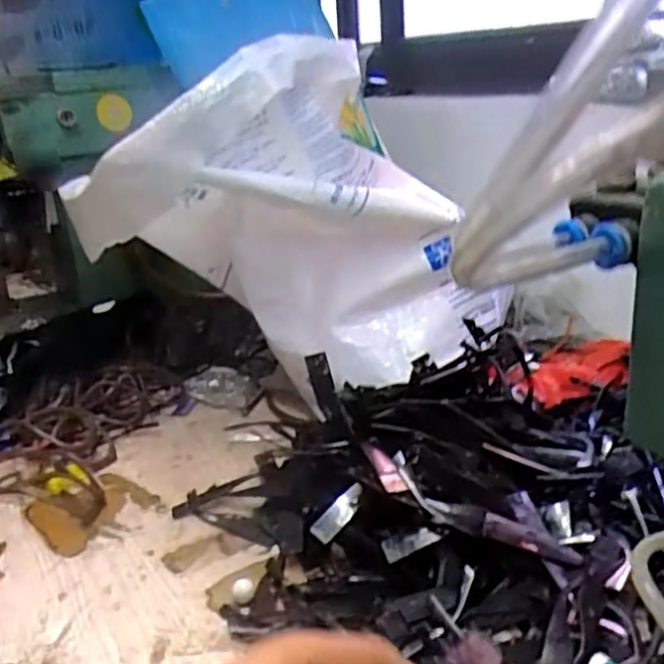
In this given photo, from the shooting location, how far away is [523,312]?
1071 millimetres

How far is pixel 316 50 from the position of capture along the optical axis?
702 mm

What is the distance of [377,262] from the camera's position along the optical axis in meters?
0.82

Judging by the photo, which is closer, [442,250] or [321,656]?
[321,656]

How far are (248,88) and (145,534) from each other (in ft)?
1.50

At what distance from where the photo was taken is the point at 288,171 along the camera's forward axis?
762mm

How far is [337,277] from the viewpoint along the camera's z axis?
2.718 ft

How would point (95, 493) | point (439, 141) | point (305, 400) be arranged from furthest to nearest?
point (439, 141) → point (305, 400) → point (95, 493)

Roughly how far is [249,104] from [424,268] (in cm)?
27.5

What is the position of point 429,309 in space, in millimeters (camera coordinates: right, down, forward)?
(114, -26, 830)

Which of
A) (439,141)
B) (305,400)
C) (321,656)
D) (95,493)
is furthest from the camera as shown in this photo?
(439,141)

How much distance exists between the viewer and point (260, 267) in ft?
2.83

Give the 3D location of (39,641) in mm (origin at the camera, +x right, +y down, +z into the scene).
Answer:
(-245, 259, 595)

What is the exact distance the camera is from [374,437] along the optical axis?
67.3 cm

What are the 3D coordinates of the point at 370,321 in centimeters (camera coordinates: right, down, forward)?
(4.5, -1.2, 82.8)

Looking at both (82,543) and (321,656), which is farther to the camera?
(82,543)

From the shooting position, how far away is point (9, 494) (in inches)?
30.20

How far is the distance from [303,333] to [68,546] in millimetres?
342

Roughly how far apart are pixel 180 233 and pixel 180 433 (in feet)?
0.85

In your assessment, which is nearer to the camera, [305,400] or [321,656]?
[321,656]

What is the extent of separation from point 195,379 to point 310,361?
0.35 m

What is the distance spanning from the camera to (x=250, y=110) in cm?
69.0

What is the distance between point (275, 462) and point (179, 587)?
0.18 metres
